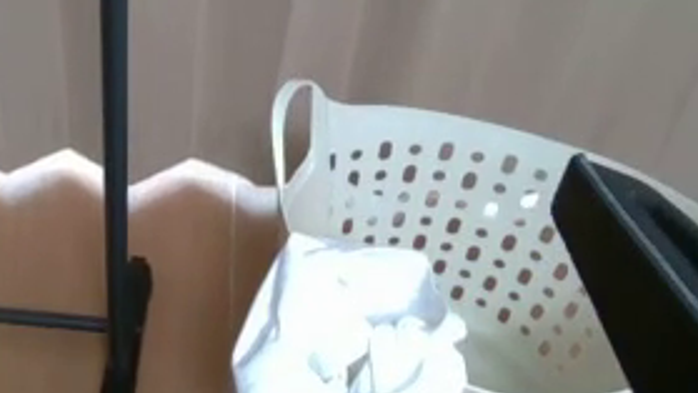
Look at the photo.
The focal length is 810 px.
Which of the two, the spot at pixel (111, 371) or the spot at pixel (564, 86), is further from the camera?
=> spot at pixel (564, 86)
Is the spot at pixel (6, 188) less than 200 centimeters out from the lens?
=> Yes.
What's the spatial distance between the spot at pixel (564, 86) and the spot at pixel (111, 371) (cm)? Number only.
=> 74.4
